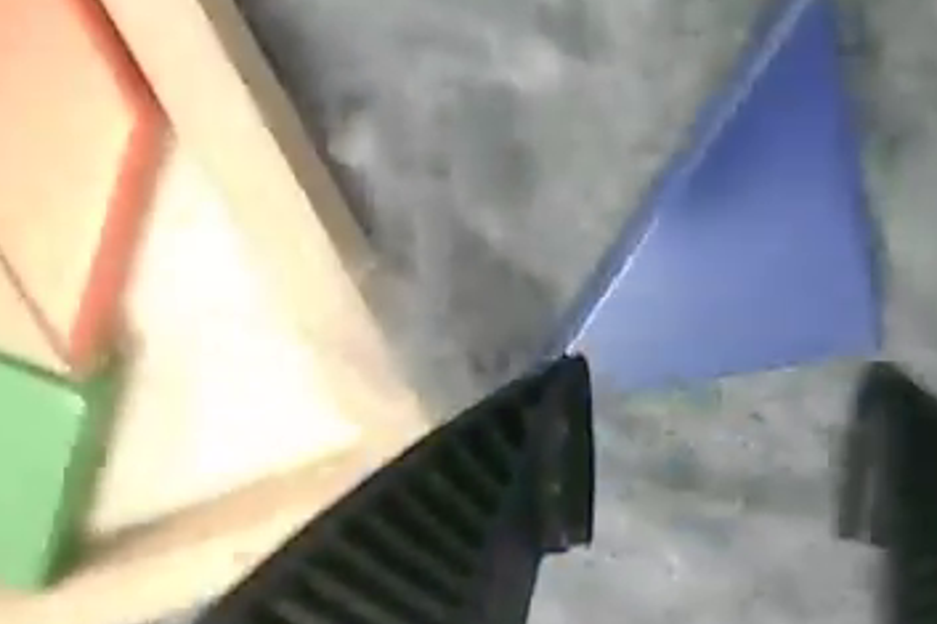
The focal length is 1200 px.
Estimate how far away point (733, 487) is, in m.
0.164
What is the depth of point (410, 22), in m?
0.141
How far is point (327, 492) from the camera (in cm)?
15.9
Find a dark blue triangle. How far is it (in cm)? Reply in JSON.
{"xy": [744, 242], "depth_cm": 14.9}
